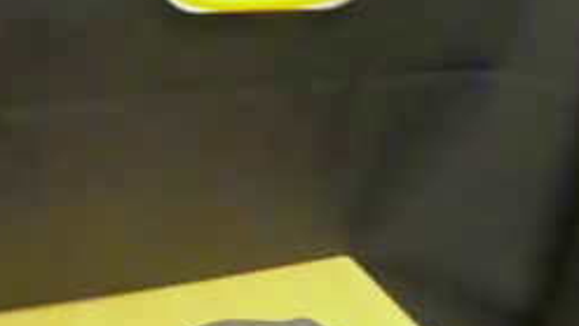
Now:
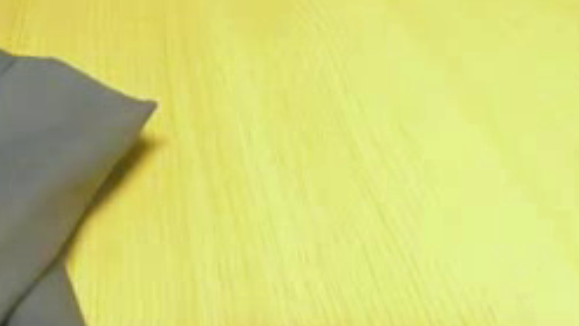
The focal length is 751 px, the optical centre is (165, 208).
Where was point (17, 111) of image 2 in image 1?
out of view
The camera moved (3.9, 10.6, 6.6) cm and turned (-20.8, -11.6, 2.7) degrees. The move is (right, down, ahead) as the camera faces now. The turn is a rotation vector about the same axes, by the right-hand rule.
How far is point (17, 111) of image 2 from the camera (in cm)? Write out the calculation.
In image 1: out of view, so can't triangulate
Estimated depth ≈ 41.8 cm
